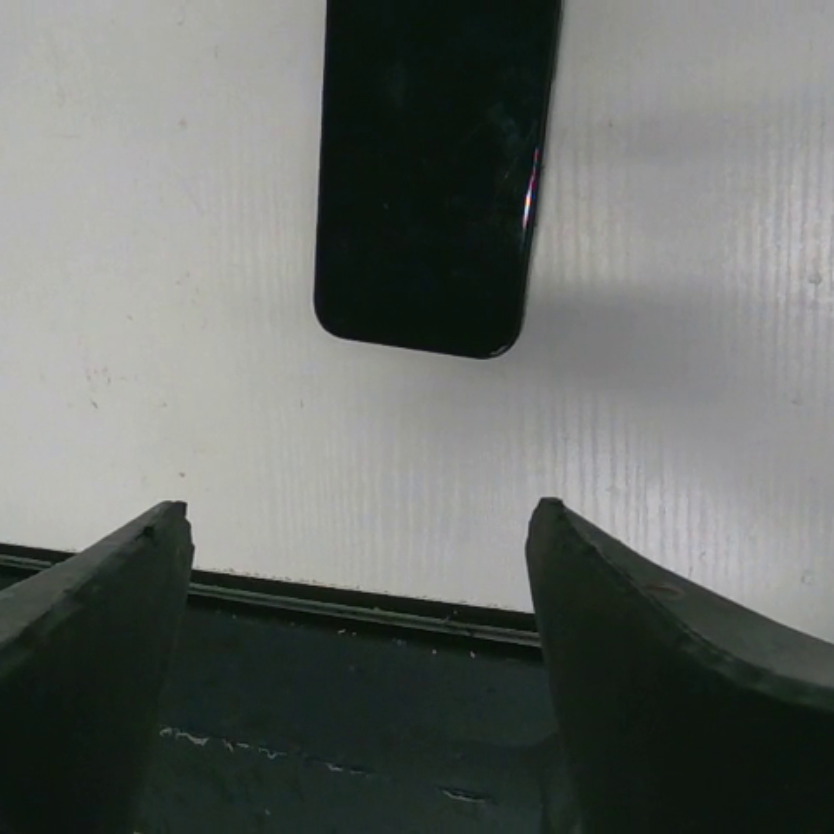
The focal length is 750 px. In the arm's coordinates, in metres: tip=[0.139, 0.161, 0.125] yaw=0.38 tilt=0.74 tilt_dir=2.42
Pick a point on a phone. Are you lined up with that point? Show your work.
Phone: at (436, 65)
Spot straight below the gripper: (492, 404)
Error right in the image ≈ -0.017 m
Error up in the image ≈ 0.103 m
Image right, in the arm's axes = (cos(yaw), sin(yaw)) = (cos(0.38), sin(0.38)) = (0.929, 0.371)
Image up, in the arm's axes = (-sin(yaw), cos(yaw)) = (-0.371, 0.929)
Move = error right × image right + error up × image up = -0.017 × (0.929, 0.371) + 0.103 × (-0.371, 0.929) = (-0.054, 0.089) m
Goal = tip + move = (0.139, 0.161) + (-0.054, 0.089) = (0.085, 0.250) m
Distance to move = √((-0.054)² + 0.089²) = 0.104 m
Lined up (within 0.02 m)? 0.104 ≥ 0.02, so no
